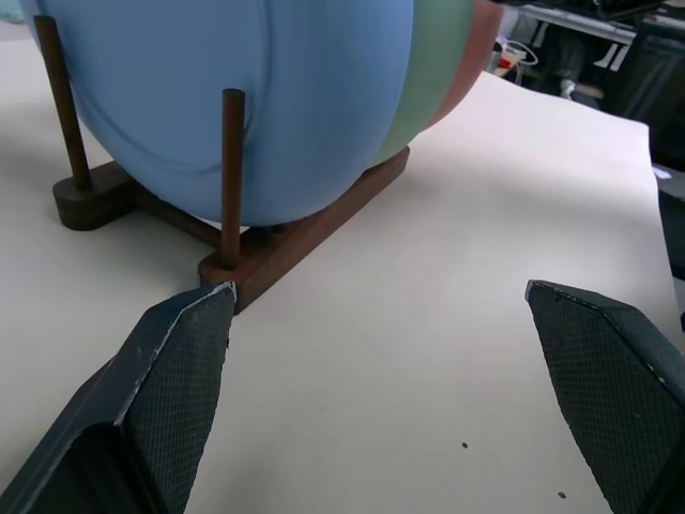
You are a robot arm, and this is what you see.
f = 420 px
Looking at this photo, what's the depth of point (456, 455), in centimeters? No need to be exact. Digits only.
16

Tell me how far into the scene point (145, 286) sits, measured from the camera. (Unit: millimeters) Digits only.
198

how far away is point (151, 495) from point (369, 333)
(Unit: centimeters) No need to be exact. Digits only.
15

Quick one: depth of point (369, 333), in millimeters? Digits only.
202

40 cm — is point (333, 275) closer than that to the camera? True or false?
True.

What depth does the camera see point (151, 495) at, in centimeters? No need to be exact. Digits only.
6

